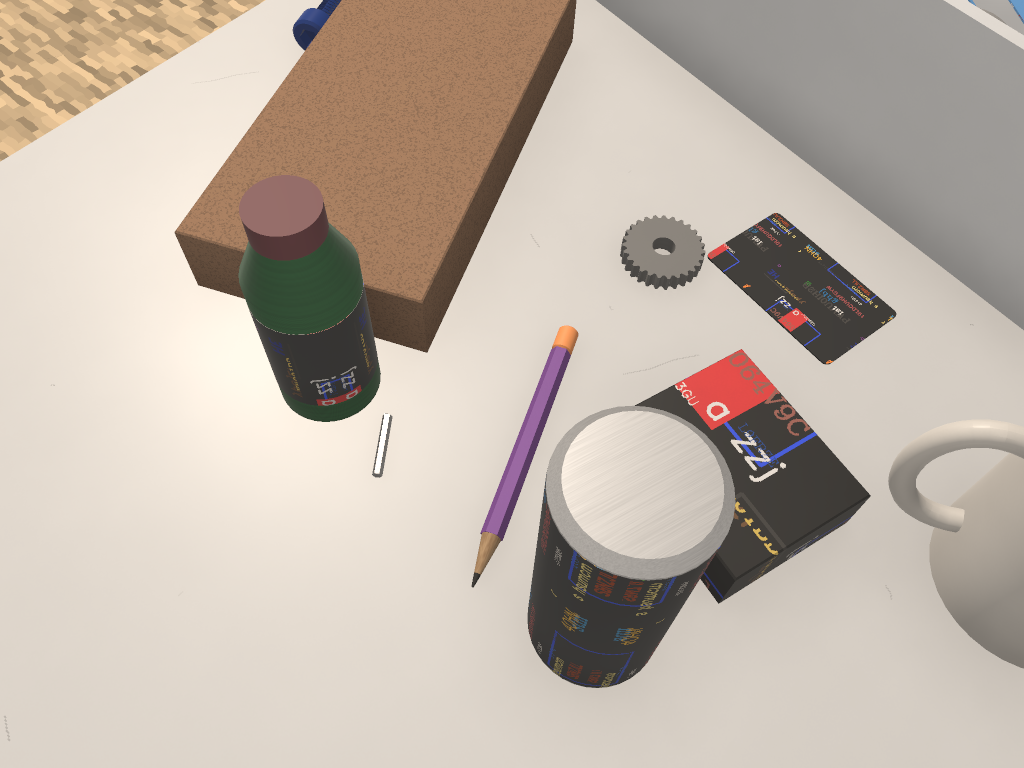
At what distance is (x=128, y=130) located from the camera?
49.5 centimetres

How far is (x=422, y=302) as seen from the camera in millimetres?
386

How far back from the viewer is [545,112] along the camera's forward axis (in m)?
0.512

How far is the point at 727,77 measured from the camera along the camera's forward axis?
20.12 inches

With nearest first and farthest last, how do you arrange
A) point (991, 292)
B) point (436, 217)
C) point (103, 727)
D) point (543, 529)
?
1. point (543, 529)
2. point (103, 727)
3. point (436, 217)
4. point (991, 292)

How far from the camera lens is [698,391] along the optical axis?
1.237 ft

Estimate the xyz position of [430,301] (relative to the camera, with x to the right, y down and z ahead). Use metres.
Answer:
(-0.038, -0.038, 0.398)

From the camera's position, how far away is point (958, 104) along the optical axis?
0.402m

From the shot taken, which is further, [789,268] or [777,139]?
[777,139]

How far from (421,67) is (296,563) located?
27.2 centimetres

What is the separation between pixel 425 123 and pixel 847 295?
9.24 inches

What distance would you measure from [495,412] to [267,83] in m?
0.266

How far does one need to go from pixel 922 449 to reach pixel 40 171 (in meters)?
0.463

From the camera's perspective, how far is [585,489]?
0.237 metres

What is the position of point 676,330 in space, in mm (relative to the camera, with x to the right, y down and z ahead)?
(82, -27, 431)

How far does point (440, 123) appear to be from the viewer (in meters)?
0.446
